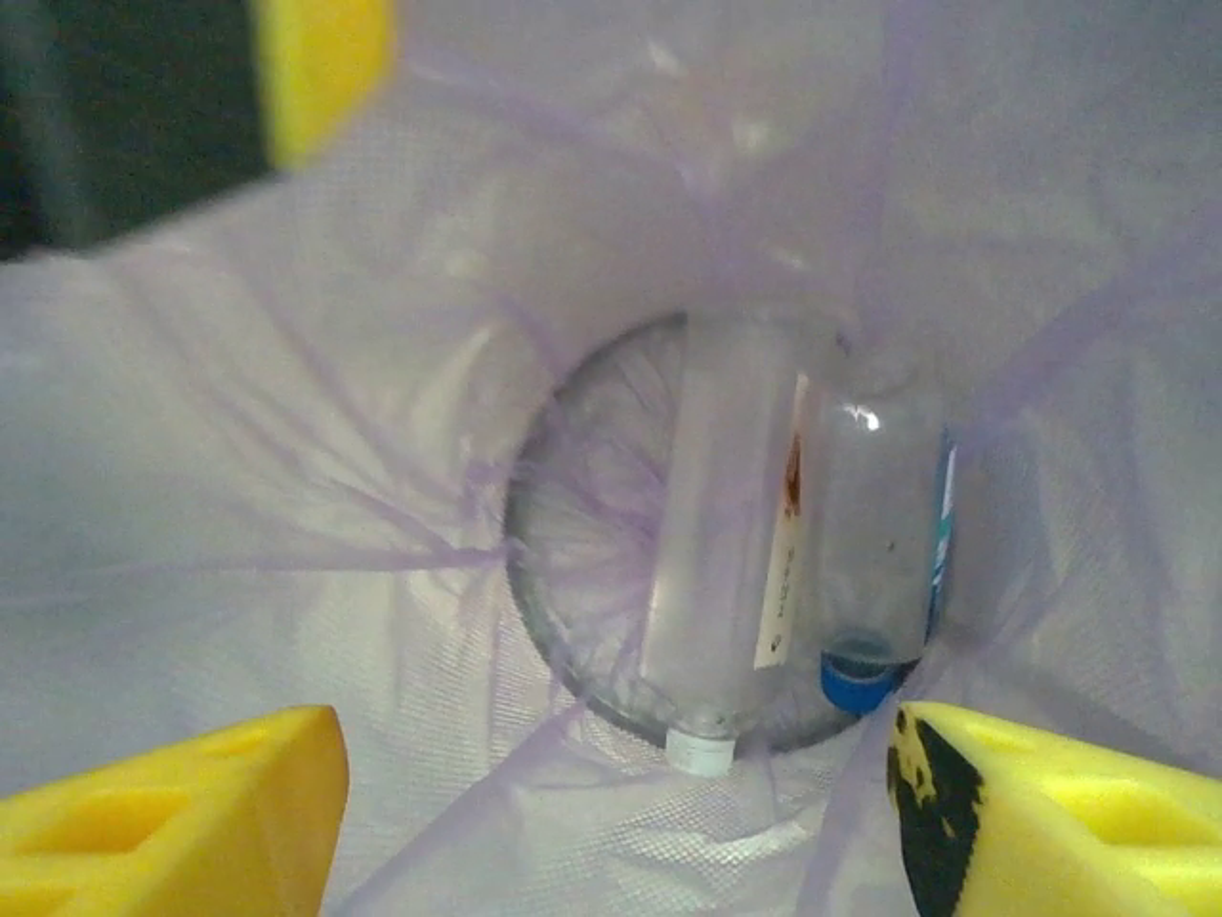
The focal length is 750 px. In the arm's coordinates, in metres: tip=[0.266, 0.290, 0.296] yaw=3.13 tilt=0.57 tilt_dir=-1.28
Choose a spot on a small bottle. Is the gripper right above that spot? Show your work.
Small bottle: pixel (732, 539)
Going straight down, the gripper lands at: (716, 587)
Gap right in the image ≈ 0.007 m
Gap up in the image ≈ 0.021 m
Image right, in the arm's axes = (cos(yaw), sin(yaw)) = (cos(3.13), sin(3.13)) = (-1.000, 0.012)
Image up, in the arm's axes = (-sin(yaw), cos(yaw)) = (-0.012, -1.000)
Move = gap right × image right + gap up × image up = 0.007 × (-1.000, 0.012) + 0.021 × (-0.012, -1.000) = (-0.007, -0.021) m
Target = tip + move = (0.266, 0.290) + (-0.007, -0.021) = (0.259, 0.269) m
Distance to move = √((-0.007)² + (-0.021)²) = 0.022 m
Lined up (within 0.02 m)? 0.022 ≥ 0.02, so no
